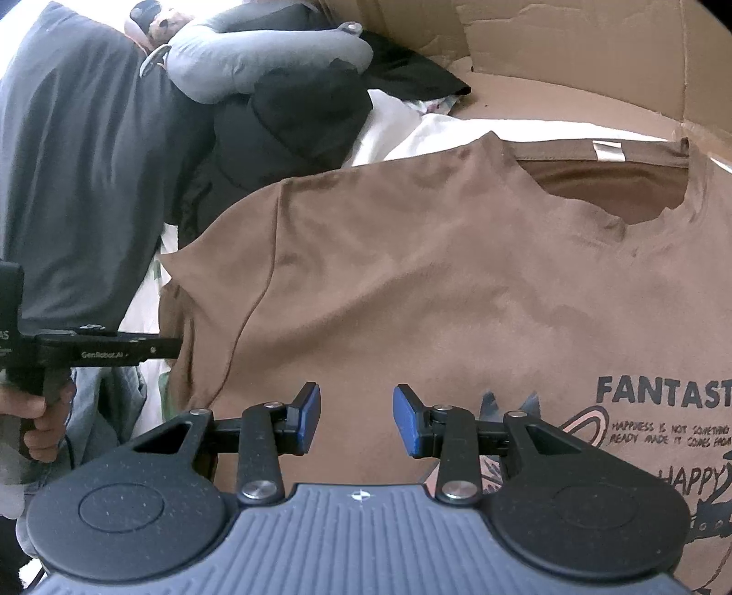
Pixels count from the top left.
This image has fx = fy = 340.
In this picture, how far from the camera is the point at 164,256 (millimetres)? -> 333 mm
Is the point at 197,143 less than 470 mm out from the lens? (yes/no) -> Yes
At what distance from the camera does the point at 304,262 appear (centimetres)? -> 24.7 cm
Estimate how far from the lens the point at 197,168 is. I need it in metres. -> 0.342 m
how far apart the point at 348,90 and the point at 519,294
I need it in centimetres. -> 22.6 cm
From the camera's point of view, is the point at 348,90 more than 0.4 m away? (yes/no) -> No
